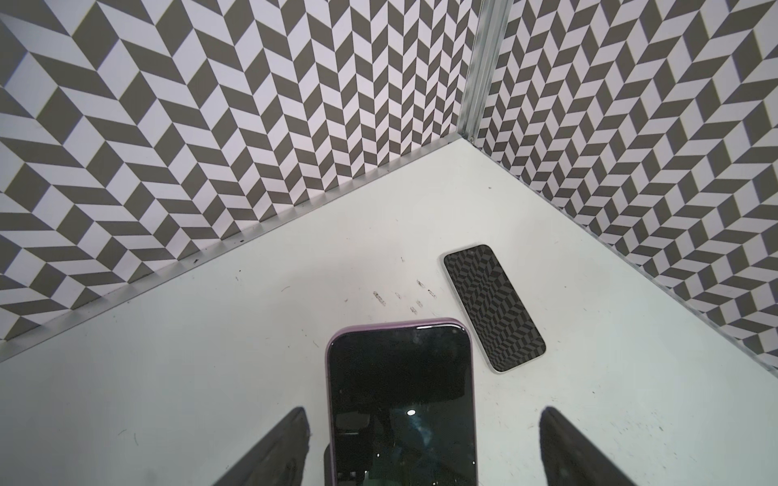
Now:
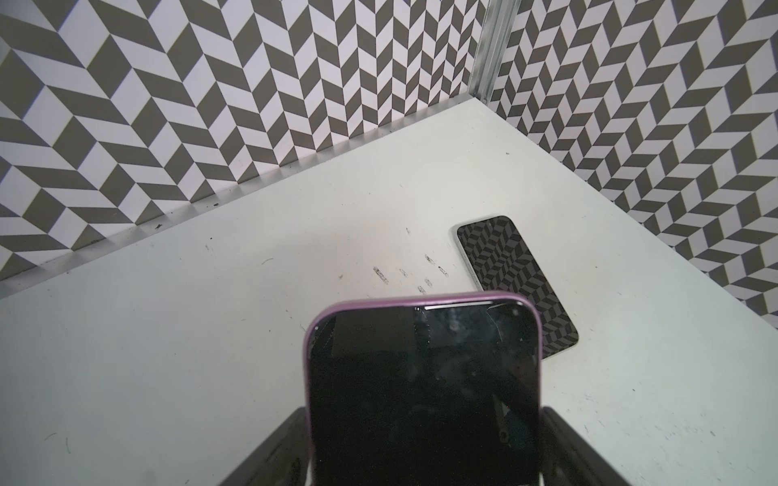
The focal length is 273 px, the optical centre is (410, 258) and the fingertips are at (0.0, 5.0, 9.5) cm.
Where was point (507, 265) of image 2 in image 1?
[486, 287]
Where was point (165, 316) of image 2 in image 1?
[205, 336]
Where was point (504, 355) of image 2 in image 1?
[458, 368]
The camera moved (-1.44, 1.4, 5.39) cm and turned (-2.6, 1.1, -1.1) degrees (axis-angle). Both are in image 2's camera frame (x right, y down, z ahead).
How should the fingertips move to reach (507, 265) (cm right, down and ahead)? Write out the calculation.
Match in image 1: (486, 287)
Lens distortion: small
Without the rotation = (486, 287) rotated by (2.6, -1.1, 1.1) degrees = (480, 276)
Parallax in x = 480 − 507 = -27 px
Pixels from centre = 480 − 410 = 70 px
Depth = (focal length × move right − pixels from centre × move ahead) / parallax = (273 × (-1.44) − 70 × 5.39) / (-27) = (-393.12 − 377.3) / (-27) = -770.42 / (-27) = 28.5 cm
Right of the camera = (x − centre x) × depth / focal length = (507 − 410) × 28.5 / 273 = 10.1 cm
Down from the camera = (y − centre y) × depth / focal length = (265 − 258) × 28.5 / 273 = 0.7 cm
From the fingertips = (right, down, depth) − fingertips = (10.1, 0.7, 28.5) − (0.0, 5.0, 9.5) = (10.1, -4.3, 19.0) cm
Would the fingertips close on that exact spot? no
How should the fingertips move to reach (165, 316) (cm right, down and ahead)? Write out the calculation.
Match in image 1: (205, 336)
Lens distortion: small
Without the rotation = (205, 336) rotated by (2.6, -1.1, 1.1) degrees = (198, 320)
Parallax in x = 198 − 165 = 33 px
Pixels from centre = 198 − 410 = -212 px
Depth = (focal length × move right − pixels from centre × move ahead) / parallax = (273 × (-1.44) − (-212) × 5.39) / 33 = (-393.12 − (-1142.68)) / 33 = 749.56 / 33 = 22.7 cm
Right of the camera ≈ -20.6 cm
Down from the camera ≈ 4.5 cm
From the fingertips = (right, down, depth) − fingertips = (-20.6, 4.5, 22.7) − (0.0, 5.0, 9.5) = (-20.6, -0.5, 13.2) cm
Would the fingertips close on that exact spot? no
